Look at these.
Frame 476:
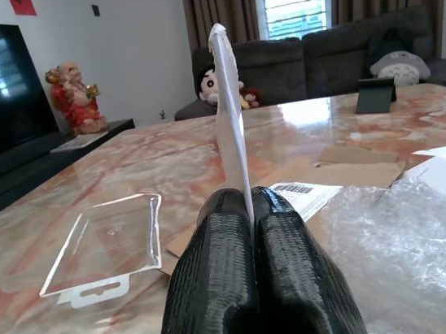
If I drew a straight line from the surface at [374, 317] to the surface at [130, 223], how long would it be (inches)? 12.5 inches
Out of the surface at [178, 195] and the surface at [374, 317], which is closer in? the surface at [374, 317]
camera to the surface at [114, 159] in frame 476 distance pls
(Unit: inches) 28.0 inches
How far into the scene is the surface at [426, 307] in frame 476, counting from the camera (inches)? 5.2 inches
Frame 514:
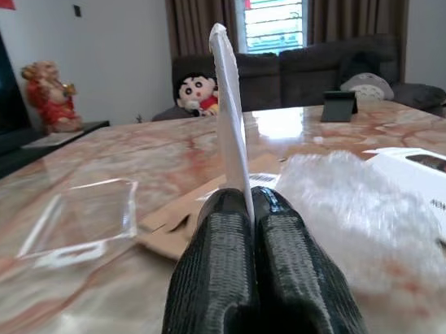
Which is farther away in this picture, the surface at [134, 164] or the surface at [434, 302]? the surface at [134, 164]
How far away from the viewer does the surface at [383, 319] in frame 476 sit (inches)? 5.3 inches
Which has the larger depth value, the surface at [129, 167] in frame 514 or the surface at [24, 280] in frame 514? the surface at [129, 167] in frame 514
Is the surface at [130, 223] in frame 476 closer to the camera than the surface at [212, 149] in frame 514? yes
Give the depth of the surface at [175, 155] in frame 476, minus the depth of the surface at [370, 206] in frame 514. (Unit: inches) 18.0 inches
